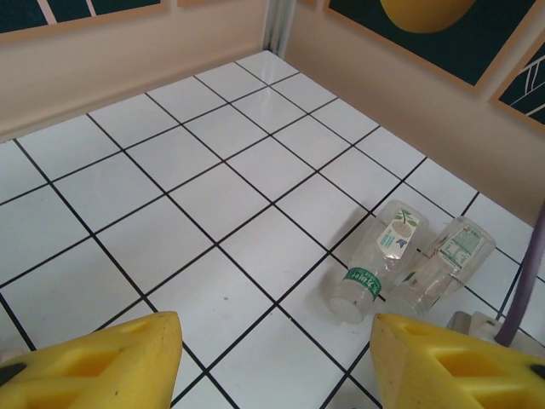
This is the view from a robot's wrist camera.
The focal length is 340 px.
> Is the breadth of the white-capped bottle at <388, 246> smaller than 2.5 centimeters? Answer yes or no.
no
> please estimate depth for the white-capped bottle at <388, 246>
37.4 centimeters
